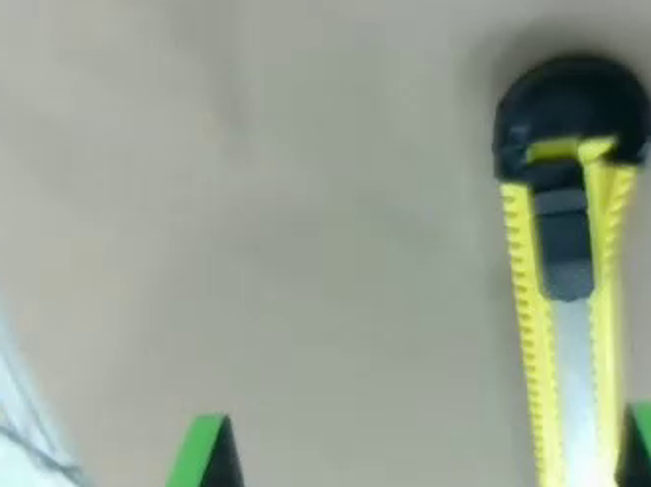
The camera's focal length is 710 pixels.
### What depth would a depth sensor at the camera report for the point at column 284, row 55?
0.17 m

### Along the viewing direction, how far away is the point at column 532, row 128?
0.15 m

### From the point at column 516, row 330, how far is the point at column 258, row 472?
0.10 m

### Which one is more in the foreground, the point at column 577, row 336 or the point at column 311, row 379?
the point at column 577, row 336

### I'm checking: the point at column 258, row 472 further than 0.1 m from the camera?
yep

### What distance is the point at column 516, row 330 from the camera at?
0.19 m

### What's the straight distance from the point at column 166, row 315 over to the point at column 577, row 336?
0.12 m

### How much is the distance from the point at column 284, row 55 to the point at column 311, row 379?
0.10 m

